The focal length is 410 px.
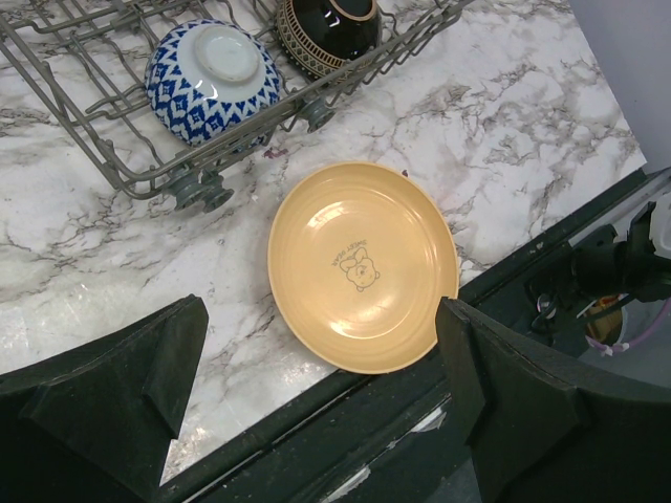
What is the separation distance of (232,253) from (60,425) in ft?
0.95

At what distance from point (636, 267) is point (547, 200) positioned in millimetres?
146

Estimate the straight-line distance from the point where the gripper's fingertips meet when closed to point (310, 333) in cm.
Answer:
21.8

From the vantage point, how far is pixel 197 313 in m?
0.15

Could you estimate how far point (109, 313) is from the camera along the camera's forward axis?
1.026ft

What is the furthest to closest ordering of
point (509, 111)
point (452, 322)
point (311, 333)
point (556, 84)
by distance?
point (556, 84) > point (509, 111) > point (311, 333) > point (452, 322)

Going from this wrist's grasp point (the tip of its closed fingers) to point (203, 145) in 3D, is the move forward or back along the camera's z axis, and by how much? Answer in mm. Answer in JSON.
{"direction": "forward", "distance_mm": 118}

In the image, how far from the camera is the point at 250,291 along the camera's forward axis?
0.36 metres

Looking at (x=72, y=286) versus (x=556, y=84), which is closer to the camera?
(x=72, y=286)

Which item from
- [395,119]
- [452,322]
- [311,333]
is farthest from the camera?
[395,119]

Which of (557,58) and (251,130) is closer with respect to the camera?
(251,130)

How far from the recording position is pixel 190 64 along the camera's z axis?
31.3 cm

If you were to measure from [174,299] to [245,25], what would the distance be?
0.910 feet

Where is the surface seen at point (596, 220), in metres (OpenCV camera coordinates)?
(0.365, -0.051, 0.578)

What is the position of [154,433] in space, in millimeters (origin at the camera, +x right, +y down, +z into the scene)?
(-50, 48, 111)

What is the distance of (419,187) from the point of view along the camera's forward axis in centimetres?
42.1

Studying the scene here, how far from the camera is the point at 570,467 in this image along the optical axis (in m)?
0.07

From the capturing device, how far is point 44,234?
1.002 ft

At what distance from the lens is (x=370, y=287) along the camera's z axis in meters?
0.40

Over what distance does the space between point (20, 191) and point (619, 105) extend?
812mm

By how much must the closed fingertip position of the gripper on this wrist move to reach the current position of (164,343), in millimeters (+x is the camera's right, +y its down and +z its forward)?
(-43, 6, -32)

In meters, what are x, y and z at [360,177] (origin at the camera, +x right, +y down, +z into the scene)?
(0.021, -0.078, 0.409)

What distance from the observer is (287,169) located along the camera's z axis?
1.302 ft

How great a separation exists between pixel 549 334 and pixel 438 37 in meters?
0.39

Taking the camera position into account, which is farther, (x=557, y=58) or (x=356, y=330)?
(x=557, y=58)

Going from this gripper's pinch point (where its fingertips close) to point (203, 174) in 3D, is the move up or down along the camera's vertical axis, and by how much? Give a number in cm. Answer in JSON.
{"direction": "up", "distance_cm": 8.4}

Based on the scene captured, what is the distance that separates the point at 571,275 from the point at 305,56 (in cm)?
41.0
